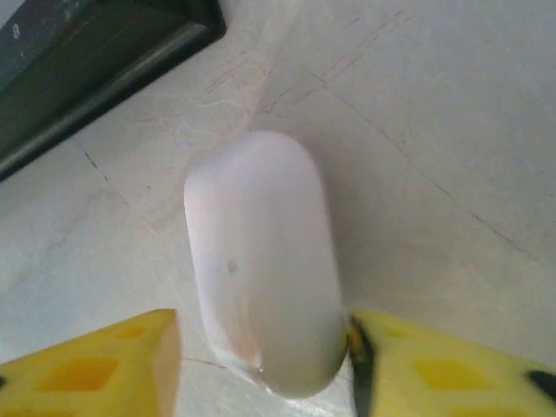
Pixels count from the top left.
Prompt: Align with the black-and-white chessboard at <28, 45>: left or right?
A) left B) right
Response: A

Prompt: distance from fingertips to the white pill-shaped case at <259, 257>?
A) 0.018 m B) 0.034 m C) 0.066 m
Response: A

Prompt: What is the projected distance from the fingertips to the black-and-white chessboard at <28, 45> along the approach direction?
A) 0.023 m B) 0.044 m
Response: B

